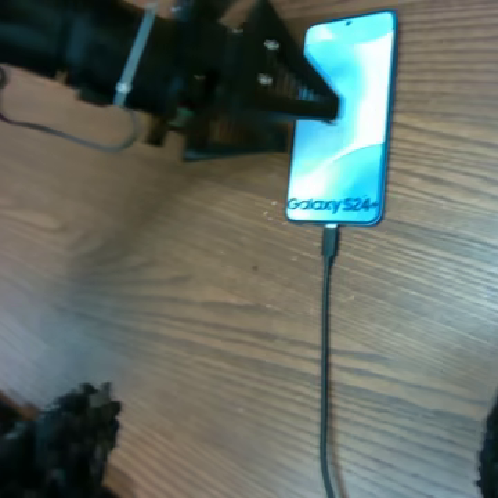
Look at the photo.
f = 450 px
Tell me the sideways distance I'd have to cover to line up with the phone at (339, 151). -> 0.023 meters right
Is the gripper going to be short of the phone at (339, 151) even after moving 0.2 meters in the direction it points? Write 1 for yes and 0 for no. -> 1
